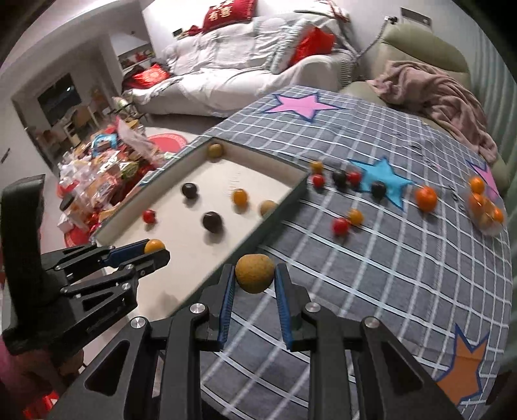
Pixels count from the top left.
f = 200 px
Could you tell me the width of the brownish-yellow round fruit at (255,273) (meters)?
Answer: The brownish-yellow round fruit at (255,273) has a width of 0.023 m.
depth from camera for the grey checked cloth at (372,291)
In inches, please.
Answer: In this image, the depth of the grey checked cloth at (372,291) is roughly 7.1 in.
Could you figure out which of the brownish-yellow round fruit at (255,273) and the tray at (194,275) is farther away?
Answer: Between the brownish-yellow round fruit at (255,273) and the tray at (194,275), the object deeper in the scene is the tray.
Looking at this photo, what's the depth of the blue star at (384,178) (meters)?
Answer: From where the picture was taken, the blue star at (384,178) is about 0.261 m away.
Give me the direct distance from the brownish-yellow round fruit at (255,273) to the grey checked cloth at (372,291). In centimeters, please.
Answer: As the crow flies, the brownish-yellow round fruit at (255,273) to the grey checked cloth at (372,291) is 15.5 cm.
